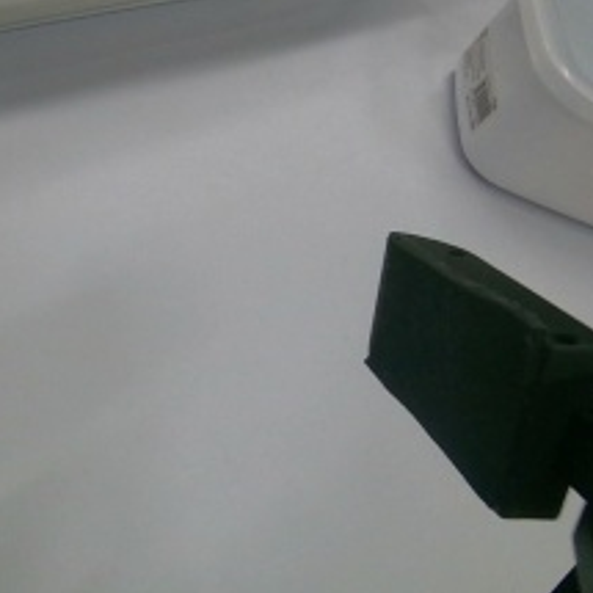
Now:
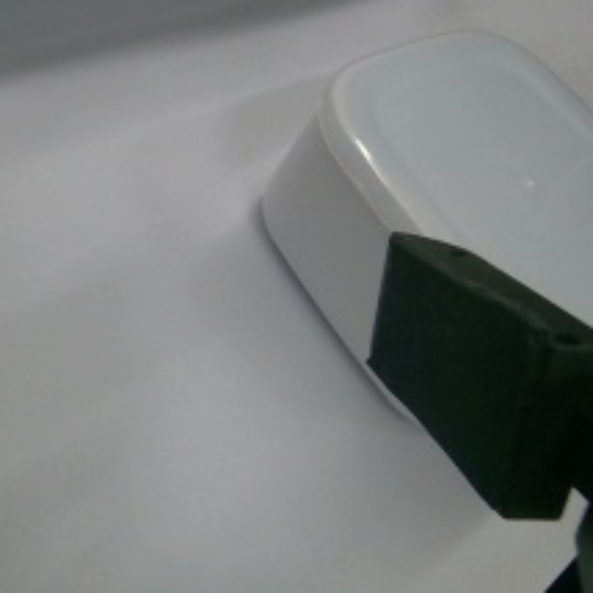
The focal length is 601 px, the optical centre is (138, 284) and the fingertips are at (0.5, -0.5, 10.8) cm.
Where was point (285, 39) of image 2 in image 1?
[284, 68]
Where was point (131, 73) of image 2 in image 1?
[137, 103]
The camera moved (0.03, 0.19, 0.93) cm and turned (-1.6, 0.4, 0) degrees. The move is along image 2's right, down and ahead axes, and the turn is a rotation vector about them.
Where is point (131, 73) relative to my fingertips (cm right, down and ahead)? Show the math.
Same point in image 1: (137, 103)
Lens distortion: small
Without the rotation = (137, 103) rotated by (1.6, -0.4, 0) degrees = (133, 85)
Parallax in y = 85 - 73 = 12 px
Pixels from centre = 85 - 284 = -199 px
Depth = (focal length * move down - pixels from centre * move ahead) / parallax = (601 * 0.19 - (-199) * 0.93) / 12 = (114.19 - (-185.07)) / 12 = 299.26 / 12 = 24.9 cm
Right of the camera = (x - centre x) * depth / focal length = (131 - 138) * 24.9 / 601 = -0.3 cm
Down from the camera = (y - centre y) * depth / focal length = (73 - 284) * 24.9 / 601 = -8.7 cm
Offset = (right, down, depth) - fingertips = (-0.3, -8.7, 24.9) - (0.5, -0.5, 10.8) = (-0.8, -8.2, 14.1) cm
If I closed now, would that point be between the fingertips? no
